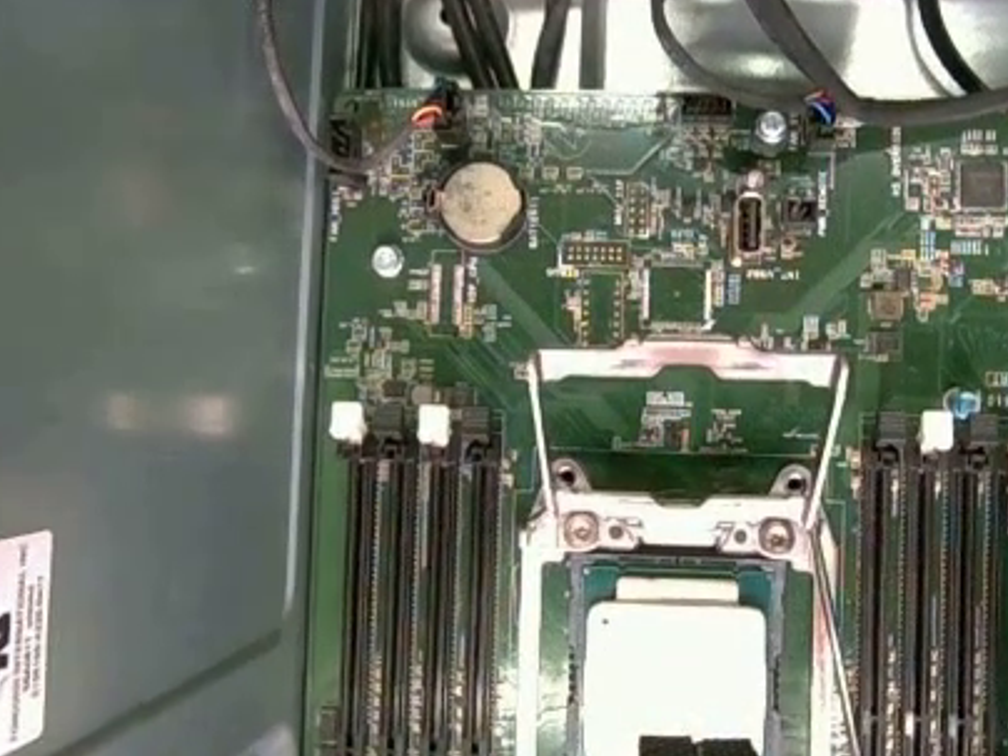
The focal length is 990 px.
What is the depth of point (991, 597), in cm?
23.2
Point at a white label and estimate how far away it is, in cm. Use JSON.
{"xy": [8, 644], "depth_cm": 13.6}
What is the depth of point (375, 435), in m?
0.236
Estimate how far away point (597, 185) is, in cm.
24.6
